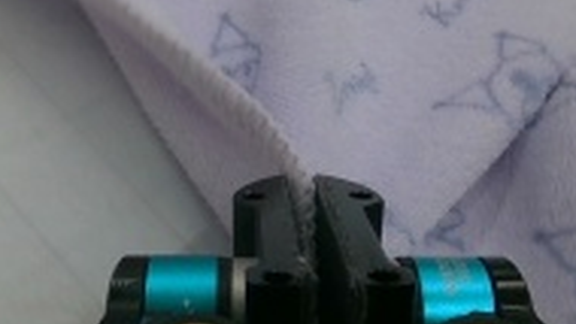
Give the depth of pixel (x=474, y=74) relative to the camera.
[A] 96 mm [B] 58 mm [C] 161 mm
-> [C] 161 mm
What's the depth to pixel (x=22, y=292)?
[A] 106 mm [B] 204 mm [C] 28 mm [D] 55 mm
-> [A] 106 mm
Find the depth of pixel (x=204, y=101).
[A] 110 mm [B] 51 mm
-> [A] 110 mm
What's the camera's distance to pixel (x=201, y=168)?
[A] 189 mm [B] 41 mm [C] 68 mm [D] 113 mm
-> [D] 113 mm
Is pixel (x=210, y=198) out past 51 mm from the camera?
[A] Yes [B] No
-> [A] Yes
